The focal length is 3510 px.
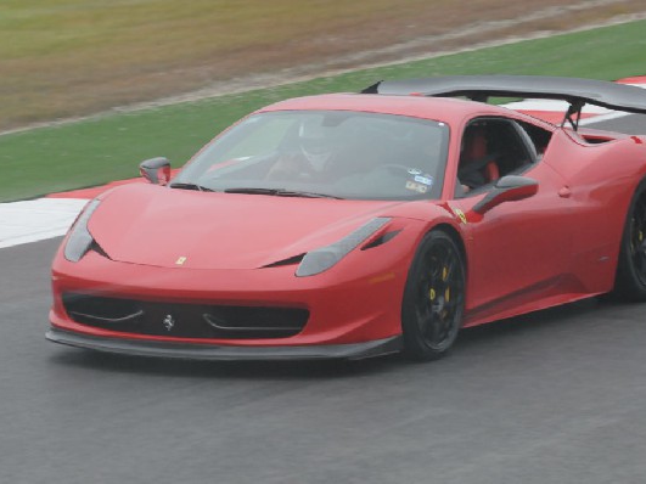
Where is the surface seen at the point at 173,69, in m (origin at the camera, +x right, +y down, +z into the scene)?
(-1.86, -2.14, 43.59)

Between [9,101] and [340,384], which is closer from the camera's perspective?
[340,384]

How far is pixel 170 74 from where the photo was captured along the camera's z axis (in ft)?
141

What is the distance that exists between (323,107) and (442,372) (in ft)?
8.85

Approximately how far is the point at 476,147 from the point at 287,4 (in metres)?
37.8

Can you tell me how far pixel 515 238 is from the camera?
673 inches

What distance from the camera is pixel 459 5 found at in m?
53.7

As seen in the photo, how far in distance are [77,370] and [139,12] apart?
4086 centimetres

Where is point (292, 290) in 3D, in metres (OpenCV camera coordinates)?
(-0.13, 0.20, 14.80)

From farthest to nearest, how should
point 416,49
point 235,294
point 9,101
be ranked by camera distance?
point 416,49, point 9,101, point 235,294

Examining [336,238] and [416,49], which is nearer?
[336,238]

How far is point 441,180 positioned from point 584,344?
3.47ft

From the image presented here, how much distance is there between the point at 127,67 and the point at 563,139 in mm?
25707

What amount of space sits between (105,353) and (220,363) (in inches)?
28.5

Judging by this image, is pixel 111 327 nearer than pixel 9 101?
Yes

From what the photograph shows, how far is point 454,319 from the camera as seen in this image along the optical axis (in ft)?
52.8

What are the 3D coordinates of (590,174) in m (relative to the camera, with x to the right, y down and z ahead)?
(1.42, -0.36, 18.58)

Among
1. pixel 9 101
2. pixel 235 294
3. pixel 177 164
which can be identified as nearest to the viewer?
pixel 235 294

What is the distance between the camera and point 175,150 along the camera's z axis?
31.8m

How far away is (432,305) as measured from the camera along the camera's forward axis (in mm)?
15813

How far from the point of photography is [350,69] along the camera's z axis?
1690 inches

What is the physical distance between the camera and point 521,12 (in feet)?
170

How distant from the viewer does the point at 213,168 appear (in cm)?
1748
